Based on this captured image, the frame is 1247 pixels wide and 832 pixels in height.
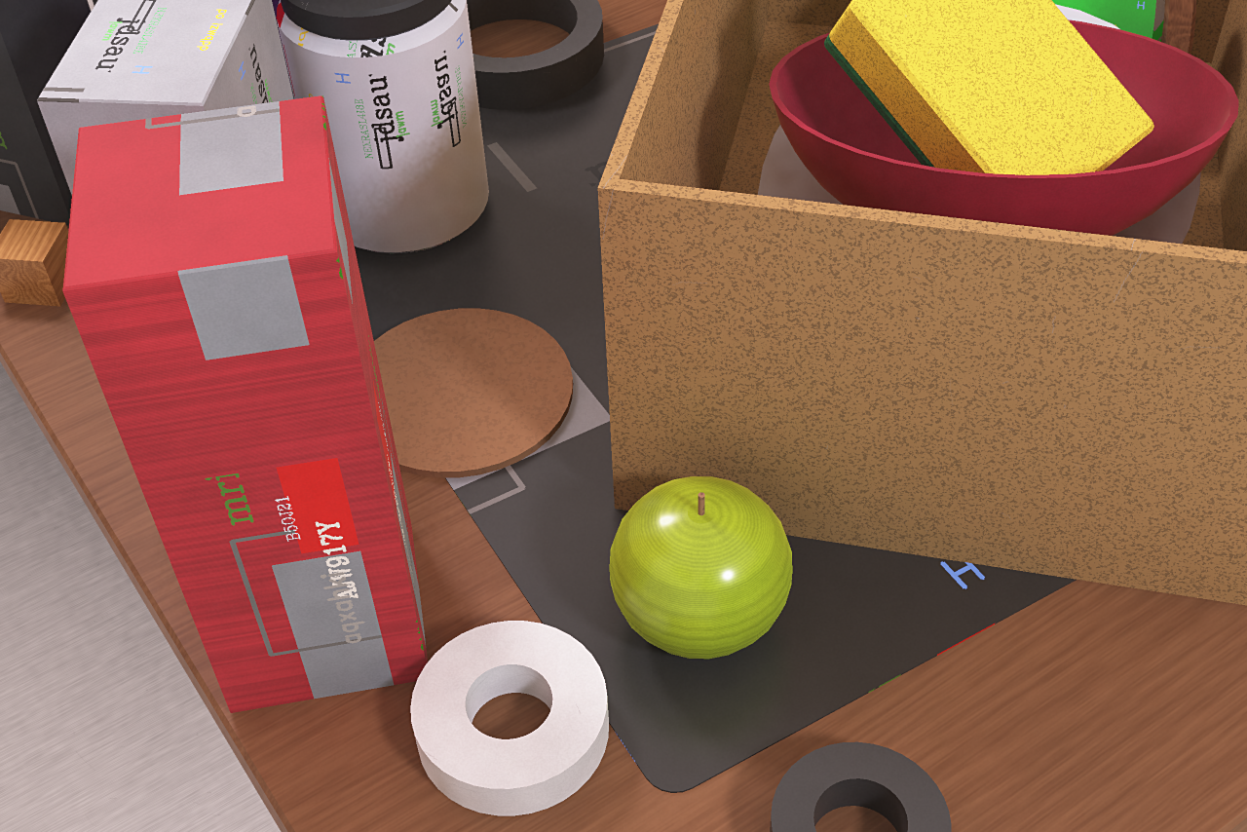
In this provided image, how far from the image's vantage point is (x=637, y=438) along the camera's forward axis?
1.999 feet

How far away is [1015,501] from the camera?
23.12 inches

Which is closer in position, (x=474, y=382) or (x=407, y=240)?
(x=474, y=382)

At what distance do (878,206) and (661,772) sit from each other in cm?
23.5

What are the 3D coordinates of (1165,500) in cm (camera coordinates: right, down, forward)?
(20.1, 3.1, 56.9)

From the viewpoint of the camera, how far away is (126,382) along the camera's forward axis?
453 millimetres

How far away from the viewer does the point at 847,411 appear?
0.572 meters

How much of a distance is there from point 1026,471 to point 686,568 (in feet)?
0.444

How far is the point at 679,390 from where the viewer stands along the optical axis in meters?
0.584

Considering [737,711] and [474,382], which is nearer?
[737,711]

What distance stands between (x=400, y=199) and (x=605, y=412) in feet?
0.488

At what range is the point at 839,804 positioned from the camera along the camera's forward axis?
0.546 m

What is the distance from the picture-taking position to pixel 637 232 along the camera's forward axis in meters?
0.531

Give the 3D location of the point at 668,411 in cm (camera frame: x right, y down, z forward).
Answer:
(1.8, -0.2, 59.4)

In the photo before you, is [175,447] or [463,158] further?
[463,158]

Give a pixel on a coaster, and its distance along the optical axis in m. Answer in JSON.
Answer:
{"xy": [472, 391], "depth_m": 0.689}

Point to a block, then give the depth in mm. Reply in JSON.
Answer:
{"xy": [33, 262], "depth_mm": 724}

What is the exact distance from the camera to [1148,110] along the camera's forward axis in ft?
2.238

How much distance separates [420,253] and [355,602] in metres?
0.260
